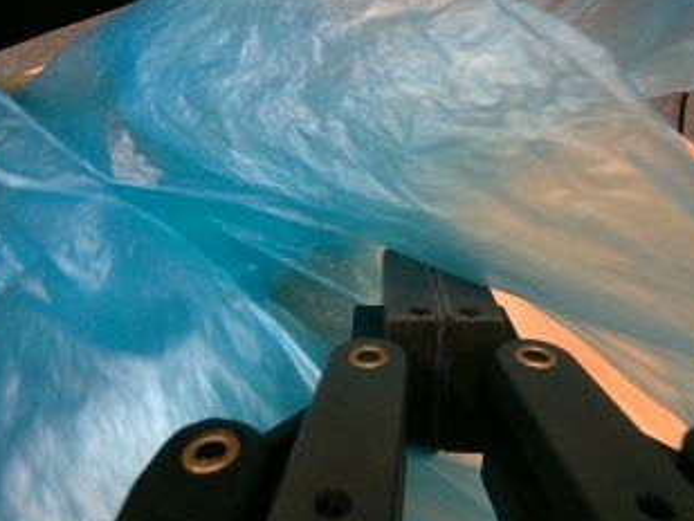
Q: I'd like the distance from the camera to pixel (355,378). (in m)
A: 0.073
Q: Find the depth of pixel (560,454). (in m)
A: 0.057
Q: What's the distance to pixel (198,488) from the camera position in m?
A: 0.055
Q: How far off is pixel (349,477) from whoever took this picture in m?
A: 0.055
